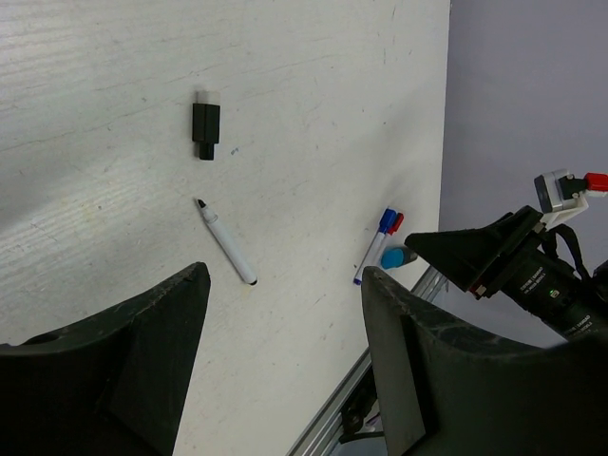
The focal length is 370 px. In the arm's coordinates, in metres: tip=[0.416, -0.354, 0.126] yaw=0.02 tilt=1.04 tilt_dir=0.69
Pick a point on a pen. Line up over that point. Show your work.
Pen: pixel (224, 239)
Spot straight below the gripper: (136, 225)
Error right in the image ≈ 0.060 m
Error up in the image ≈ -0.023 m
Image right, in the arm's axes = (cos(yaw), sin(yaw)) = (cos(0.02), sin(0.02)) = (1.000, 0.020)
Image up, in the arm's axes = (-sin(yaw), cos(yaw)) = (-0.020, 1.000)
Move = error right · image right + error up · image up = 0.060 · (1.000, 0.020) + (-0.023) · (-0.020, 1.000) = (0.060, -0.022) m
Target = tip + move = (0.416, -0.354) + (0.060, -0.022) = (0.476, -0.376) m
Distance to move = √(0.060² + (-0.022)²) = 0.064 m
Lined up to begin with (within 0.02 m)? 0.064 ≥ 0.02, so no
